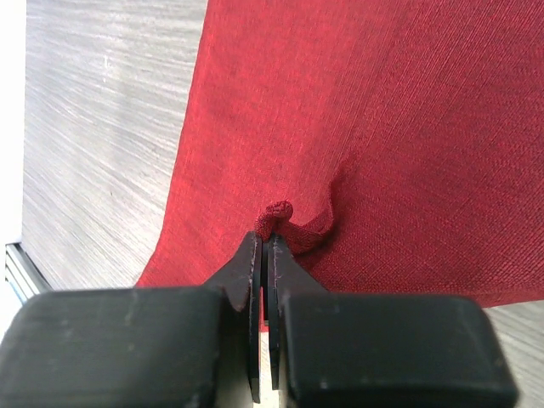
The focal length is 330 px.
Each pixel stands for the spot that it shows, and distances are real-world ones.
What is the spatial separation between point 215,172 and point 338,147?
0.328ft

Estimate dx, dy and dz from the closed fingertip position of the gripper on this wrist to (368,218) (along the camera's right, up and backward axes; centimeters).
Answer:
(5.1, 1.1, -1.9)

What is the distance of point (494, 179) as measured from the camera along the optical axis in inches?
5.30

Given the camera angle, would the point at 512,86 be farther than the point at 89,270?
No

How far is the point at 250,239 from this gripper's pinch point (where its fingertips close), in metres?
0.02

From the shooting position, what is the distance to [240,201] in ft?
0.75

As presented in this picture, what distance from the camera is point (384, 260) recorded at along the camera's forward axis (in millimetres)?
163

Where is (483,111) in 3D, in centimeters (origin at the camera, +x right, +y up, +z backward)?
(8.7, 3.8, -13.6)

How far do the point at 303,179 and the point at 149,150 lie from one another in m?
0.17

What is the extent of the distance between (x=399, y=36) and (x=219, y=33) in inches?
4.98

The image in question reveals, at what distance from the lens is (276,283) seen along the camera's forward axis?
0.09 meters

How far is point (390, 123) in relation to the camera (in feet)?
0.53

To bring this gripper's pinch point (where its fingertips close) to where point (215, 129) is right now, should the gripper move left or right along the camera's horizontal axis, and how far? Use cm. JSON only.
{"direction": "left", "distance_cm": 3.9}

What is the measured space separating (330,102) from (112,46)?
0.25 meters

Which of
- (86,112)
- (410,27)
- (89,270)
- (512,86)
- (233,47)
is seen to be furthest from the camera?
(89,270)

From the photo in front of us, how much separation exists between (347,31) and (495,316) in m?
0.17

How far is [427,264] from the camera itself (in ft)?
0.50

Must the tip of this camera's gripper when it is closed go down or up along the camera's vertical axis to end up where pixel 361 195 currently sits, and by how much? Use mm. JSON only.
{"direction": "up", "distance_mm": 22}

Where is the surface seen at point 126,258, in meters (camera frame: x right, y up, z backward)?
(-0.151, -0.057, -0.339)

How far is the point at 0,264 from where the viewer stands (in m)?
0.60

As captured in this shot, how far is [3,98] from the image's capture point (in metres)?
0.52

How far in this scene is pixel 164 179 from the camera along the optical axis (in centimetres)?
28.6

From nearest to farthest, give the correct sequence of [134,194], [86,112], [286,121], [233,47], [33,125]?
1. [286,121]
2. [233,47]
3. [134,194]
4. [86,112]
5. [33,125]

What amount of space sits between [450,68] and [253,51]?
11.8 cm

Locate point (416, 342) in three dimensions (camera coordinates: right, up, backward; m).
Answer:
(0.013, -0.013, -0.031)

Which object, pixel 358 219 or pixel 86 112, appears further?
pixel 86 112

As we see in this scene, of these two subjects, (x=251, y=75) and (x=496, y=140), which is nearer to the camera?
(x=496, y=140)
